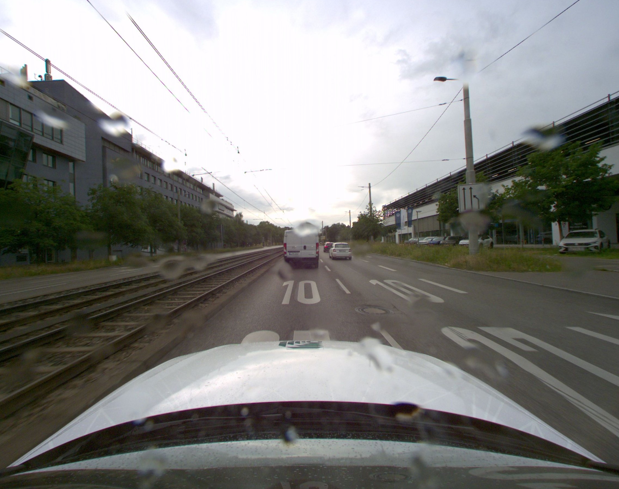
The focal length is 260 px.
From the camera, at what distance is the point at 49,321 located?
5171 mm

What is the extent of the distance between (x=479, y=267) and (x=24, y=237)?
31363 millimetres

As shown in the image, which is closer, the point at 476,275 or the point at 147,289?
the point at 147,289

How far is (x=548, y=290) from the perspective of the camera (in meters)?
8.44

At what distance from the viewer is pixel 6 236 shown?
18843mm

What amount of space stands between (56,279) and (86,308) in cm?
1273

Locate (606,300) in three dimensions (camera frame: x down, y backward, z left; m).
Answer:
(1.38, -7.00, -7.36)

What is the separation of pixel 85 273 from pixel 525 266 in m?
27.0

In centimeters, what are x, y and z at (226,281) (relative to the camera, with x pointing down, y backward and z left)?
(151, -1073, 344)

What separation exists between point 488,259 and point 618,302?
706 centimetres

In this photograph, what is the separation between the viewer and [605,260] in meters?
12.9

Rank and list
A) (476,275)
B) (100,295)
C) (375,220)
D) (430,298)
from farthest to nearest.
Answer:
(375,220), (476,275), (100,295), (430,298)

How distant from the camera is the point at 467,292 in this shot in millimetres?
7974

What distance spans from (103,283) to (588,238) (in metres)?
25.7

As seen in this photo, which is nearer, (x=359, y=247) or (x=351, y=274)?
(x=351, y=274)

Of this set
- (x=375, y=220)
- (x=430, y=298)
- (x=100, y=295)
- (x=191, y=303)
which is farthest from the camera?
(x=375, y=220)

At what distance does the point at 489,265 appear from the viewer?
13572mm

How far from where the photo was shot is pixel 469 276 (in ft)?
38.2

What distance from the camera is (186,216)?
46456 mm

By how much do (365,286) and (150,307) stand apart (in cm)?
639

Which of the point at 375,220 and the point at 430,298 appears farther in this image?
the point at 375,220

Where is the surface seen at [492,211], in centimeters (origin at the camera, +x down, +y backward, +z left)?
(-365, -3059, -2032)

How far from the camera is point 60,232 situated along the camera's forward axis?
844 inches
